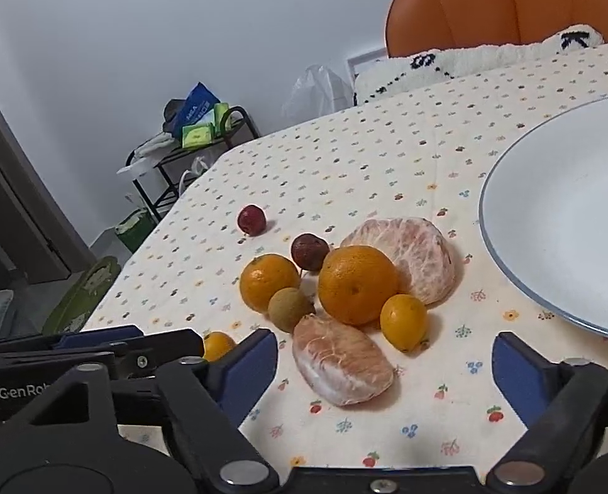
- Give the 3D distance separating the point at 119,279 and the point at 99,137. Measure in cm. Just the number.
= 219
- Depth comparison between the point at 92,229 and the point at 443,100: which is farther?
= point at 92,229
- What's the straight distance from the point at 87,296 over to the point at 92,229, in cm? Just the number.
= 53
- Depth reading at the point at 353,445, in cm? Just the number.
= 20
- the depth at the point at 119,279, in cm? Just the number.
= 46
- Depth of the point at 87,296 from the viewer, in cm? Just the number.
= 243
- Could you estimate how far the point at 69,240 is from the camera, in cm? Just the number.
= 263
